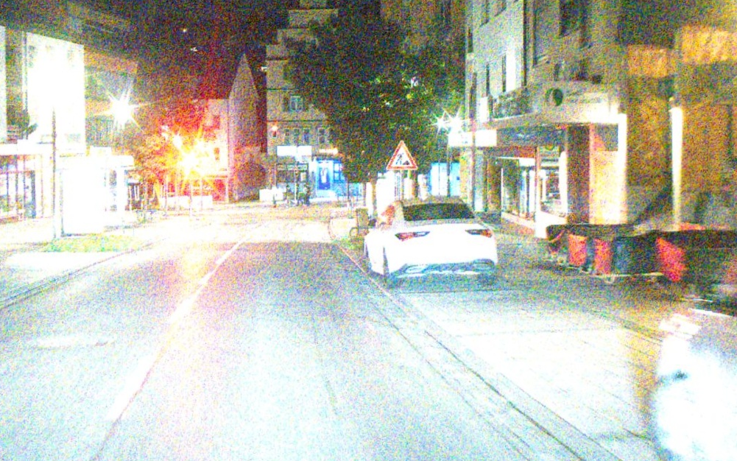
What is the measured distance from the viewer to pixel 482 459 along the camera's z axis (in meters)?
7.42

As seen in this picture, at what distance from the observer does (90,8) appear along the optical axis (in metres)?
76.7

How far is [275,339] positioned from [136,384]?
11.2 ft

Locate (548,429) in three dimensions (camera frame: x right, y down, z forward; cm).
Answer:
(126, 134, 857)

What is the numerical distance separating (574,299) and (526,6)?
19.1 m

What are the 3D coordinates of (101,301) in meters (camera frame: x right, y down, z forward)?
(-4.04, 1.03, 17.80)

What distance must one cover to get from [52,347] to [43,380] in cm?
251

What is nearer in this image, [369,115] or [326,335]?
[326,335]

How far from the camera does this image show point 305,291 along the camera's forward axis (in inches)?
772

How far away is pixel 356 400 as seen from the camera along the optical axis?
944 cm

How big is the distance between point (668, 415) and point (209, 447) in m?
2.74

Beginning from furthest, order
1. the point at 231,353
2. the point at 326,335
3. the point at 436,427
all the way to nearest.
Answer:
the point at 326,335 > the point at 231,353 > the point at 436,427

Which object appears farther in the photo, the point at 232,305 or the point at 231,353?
the point at 232,305

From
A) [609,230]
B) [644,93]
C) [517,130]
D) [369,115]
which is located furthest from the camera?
[369,115]

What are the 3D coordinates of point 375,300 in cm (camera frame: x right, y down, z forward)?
(10, 105, 1887)

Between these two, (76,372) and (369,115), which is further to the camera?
(369,115)

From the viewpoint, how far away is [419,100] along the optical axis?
115 feet

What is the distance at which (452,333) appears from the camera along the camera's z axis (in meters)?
14.1

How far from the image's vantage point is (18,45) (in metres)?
62.5

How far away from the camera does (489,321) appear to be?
15.0 meters

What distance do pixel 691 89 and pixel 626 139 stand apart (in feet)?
13.1

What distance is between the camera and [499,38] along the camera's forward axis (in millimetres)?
43205

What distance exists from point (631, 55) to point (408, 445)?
1904 centimetres
